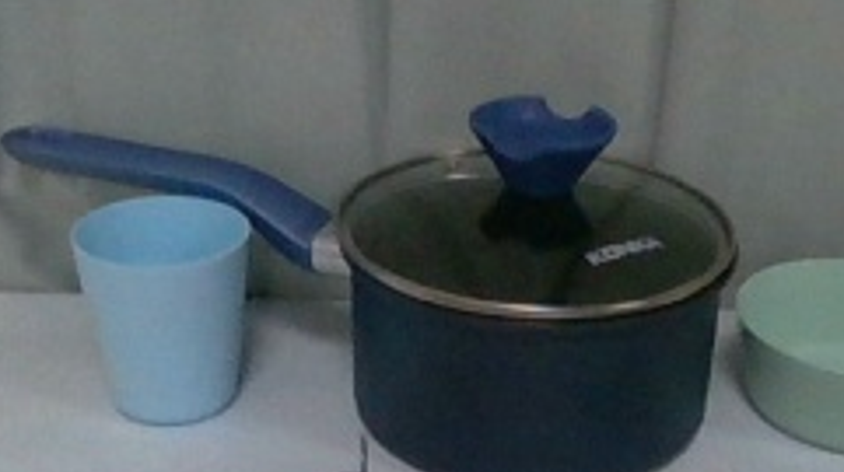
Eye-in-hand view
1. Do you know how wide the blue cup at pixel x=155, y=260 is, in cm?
6.4 centimetres or so.
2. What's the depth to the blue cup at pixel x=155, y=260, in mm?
Looks like 635 millimetres.
